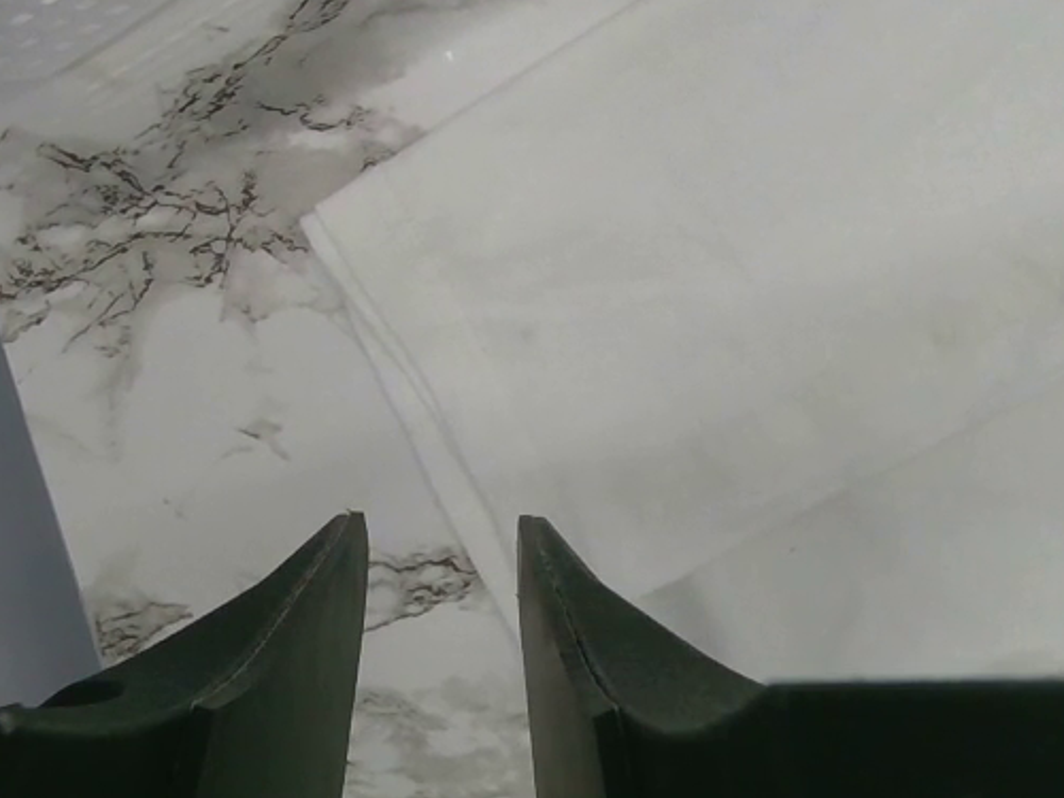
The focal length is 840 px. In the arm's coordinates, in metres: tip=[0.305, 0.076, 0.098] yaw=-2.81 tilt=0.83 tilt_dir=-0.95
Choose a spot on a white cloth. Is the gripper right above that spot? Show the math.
White cloth: pixel (709, 301)
Where the gripper would land: (539, 474)
Gap right in the image ≈ 0.044 m
Gap up in the image ≈ 0.045 m
Image right, in the arm's axes = (cos(yaw), sin(yaw)) = (cos(-2.81), sin(-2.81)) = (-0.946, -0.326)
Image up, in the arm's axes = (-sin(yaw), cos(yaw)) = (0.326, -0.946)
Move = gap right · image right + gap up · image up = 0.044 · (-0.946, -0.326) + 0.045 · (0.326, -0.946) = (-0.027, -0.057) m
New position = tip + move = (0.305, 0.076) + (-0.027, -0.057) = (0.278, 0.019) m
Distance to move = √((-0.027)² + (-0.057)²) = 0.063 m
Lined up (within 0.02 m)? 0.063 ≥ 0.02, so no
